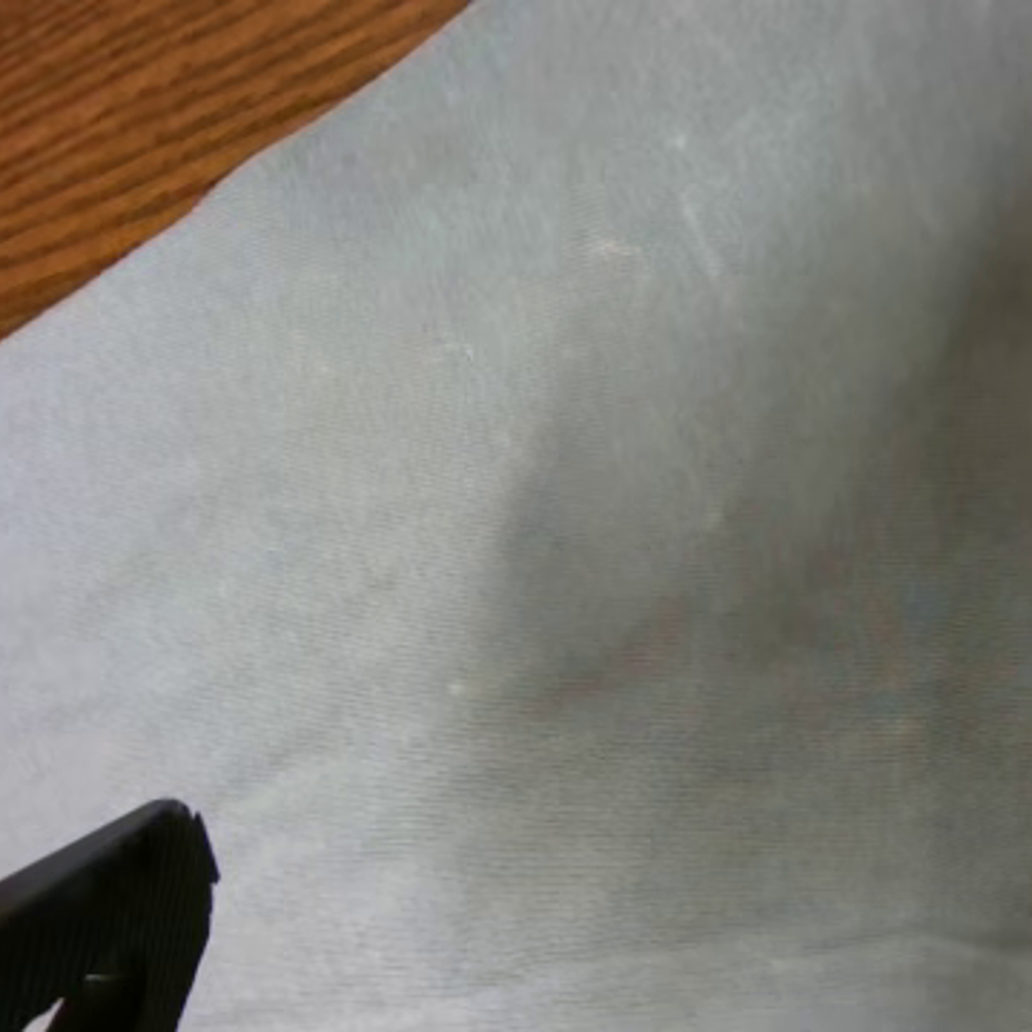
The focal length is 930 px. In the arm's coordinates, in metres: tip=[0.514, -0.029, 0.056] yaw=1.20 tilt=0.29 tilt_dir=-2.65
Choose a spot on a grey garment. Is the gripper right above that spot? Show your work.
Grey garment: at (698, 497)
Going straight down, the gripper lands at: (724, 643)
Error right in the image ≈ -0.005 m
Error up in the image ≈ 0.024 m
Image right, in the arm's axes = (cos(yaw), sin(yaw)) = (cos(1.20), sin(1.20)) = (0.362, 0.932)
Image up, in the arm's axes = (-sin(yaw), cos(yaw)) = (-0.932, 0.362)
Move = error right × image right + error up × image up = -0.005 × (0.362, 0.932) + 0.024 × (-0.932, 0.362) = (-0.024, 0.004) m
Target = tip + move = (0.514, -0.029) + (-0.024, 0.004) = (0.490, -0.025) m
Length of the move = √((-0.024)² + 0.004²) = 0.024 m
Lined up (within 0.02 m)? 0.024 ≥ 0.02, so no
